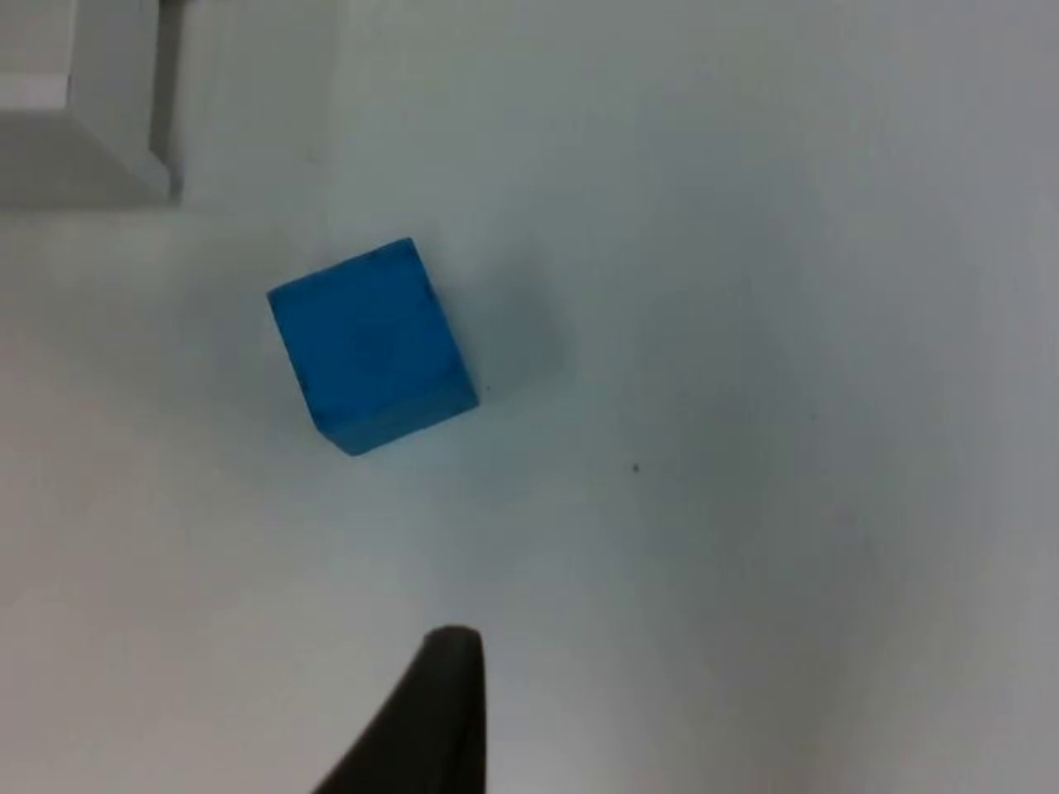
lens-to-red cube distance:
not in frame
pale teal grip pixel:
can't see any pale teal grip
